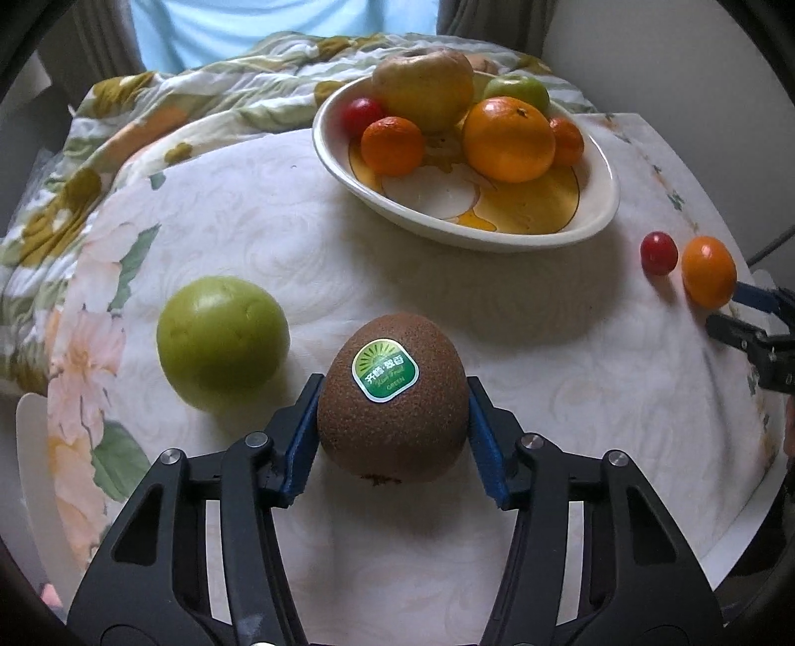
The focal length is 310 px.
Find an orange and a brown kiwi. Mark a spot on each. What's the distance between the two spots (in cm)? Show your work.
Orange: at (506, 137), depth ~ 13.8 cm
Brown kiwi: at (407, 438), depth ~ 8.2 cm
Offset across the image ~ 13.9 cm
Depth offset = 13.8 - 8.2 = 5.6 cm
Distance = sqrt(offset across the image**2 + depth offset**2) = sqrt(13.9**2 + 5.6**2) = 15.0 cm
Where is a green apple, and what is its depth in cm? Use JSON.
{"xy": [222, 330], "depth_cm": 8.7}
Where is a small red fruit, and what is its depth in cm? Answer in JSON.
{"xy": [655, 256], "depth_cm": 14.5}
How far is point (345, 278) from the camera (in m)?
0.149
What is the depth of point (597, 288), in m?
0.151
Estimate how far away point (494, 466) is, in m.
0.071
